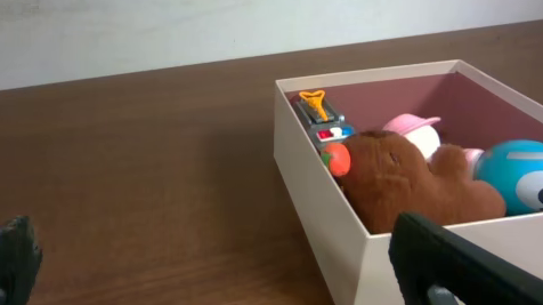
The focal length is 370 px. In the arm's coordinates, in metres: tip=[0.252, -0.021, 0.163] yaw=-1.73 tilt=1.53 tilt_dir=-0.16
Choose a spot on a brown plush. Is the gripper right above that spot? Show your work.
Brown plush: pixel (392, 183)
Where the gripper would land: below the picture
Gap right in the picture ≈ 0.114 m
Gap up in the picture ≈ 0.126 m
Picture right, in the arm's axes = (cos(yaw), sin(yaw)) = (cos(-1.73), sin(-1.73)) = (-0.159, -0.987)
Picture up, in the arm's axes = (-sin(yaw), cos(yaw)) = (0.987, -0.159)
Move = gap right × picture right + gap up × picture up = 0.114 × (-0.159, -0.987) + 0.126 × (0.987, -0.159) = (0.106, -0.133) m
Target = tip + move = (0.252, -0.021) + (0.106, -0.133) = (0.358, -0.154) m
Length of the move = √(0.106² + (-0.133)²) = 0.170 m
Lined up (within 0.02 m)? 0.170 ≥ 0.02, so no
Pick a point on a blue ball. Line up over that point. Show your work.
Blue ball: pixel (525, 168)
Where the gripper would land: below the picture
Gap right in the picture ≈ 0.204 m
Gap up in the picture ≈ 0.129 m
Picture right, in the arm's axes = (cos(yaw), sin(yaw)) = (cos(-1.73), sin(-1.73)) = (-0.159, -0.987)
Picture up, in the arm's axes = (-sin(yaw), cos(yaw)) = (0.987, -0.159)
Move = gap right × picture right + gap up × picture up = 0.204 × (-0.159, -0.987) + 0.129 × (0.987, -0.159) = (0.095, -0.222) m
Target = tip + move = (0.252, -0.021) + (0.095, -0.222) = (0.347, -0.243) m
Length of the move = √(0.095² + (-0.222)²) = 0.241 m
Lined up before moving (within 0.02 m)? 0.241 ≥ 0.02, so no
